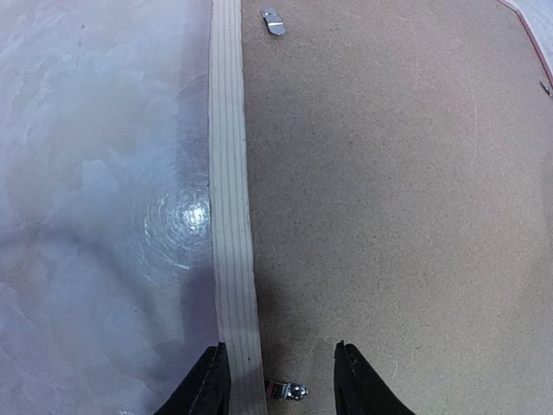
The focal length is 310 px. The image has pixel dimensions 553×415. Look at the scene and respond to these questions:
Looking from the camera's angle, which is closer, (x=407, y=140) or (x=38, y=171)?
(x=38, y=171)

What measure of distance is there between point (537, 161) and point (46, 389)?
32.8cm

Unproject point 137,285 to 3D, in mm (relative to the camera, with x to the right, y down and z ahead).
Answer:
(-55, 31, 110)

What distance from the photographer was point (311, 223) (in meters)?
0.124

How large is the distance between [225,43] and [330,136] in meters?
0.067

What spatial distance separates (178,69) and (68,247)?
0.308 feet

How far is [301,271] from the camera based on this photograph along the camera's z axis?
12.0 centimetres

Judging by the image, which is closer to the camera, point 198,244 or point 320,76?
point 198,244

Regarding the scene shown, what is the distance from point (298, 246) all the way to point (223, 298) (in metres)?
0.037

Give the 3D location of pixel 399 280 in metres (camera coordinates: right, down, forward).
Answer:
(0.055, 0.033, 0.128)

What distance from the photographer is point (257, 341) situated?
10.2 centimetres

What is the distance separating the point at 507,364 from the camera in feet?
0.440

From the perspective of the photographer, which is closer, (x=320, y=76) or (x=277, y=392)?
(x=277, y=392)

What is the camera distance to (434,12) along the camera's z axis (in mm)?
172

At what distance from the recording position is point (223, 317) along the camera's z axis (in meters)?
0.101

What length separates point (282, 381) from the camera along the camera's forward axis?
11.0cm

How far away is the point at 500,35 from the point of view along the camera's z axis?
0.632ft
